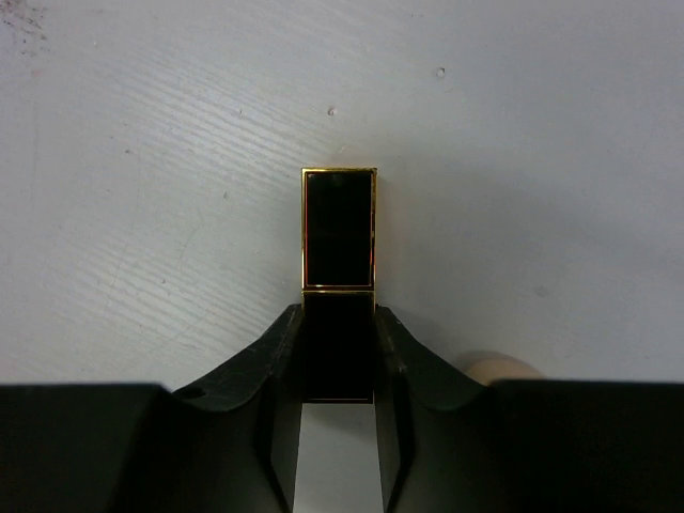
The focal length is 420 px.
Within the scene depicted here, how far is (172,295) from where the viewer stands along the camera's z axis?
150 millimetres

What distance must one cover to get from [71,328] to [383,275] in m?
0.114

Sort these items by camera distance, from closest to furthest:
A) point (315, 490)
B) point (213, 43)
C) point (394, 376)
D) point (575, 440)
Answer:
point (575, 440) < point (394, 376) < point (213, 43) < point (315, 490)

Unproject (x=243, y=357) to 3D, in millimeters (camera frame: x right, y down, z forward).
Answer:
(-21, 23, 94)

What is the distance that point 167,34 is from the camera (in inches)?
5.41

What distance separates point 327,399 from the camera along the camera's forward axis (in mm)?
137

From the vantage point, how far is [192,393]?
73 millimetres

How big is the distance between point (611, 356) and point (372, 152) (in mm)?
116

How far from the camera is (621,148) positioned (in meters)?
0.144

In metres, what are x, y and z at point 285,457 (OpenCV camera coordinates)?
(-0.011, 0.044, 0.092)

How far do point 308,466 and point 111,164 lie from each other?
0.429ft

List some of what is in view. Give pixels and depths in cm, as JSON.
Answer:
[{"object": "black-and-gold lipstick", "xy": [338, 230], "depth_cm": 13.1}]

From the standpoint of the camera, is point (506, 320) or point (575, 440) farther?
point (506, 320)

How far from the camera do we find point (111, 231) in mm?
146

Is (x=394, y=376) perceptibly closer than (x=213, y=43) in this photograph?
Yes

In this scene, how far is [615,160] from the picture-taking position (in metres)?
0.144

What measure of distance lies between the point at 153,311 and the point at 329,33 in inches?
4.47

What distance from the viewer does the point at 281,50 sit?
0.455 feet
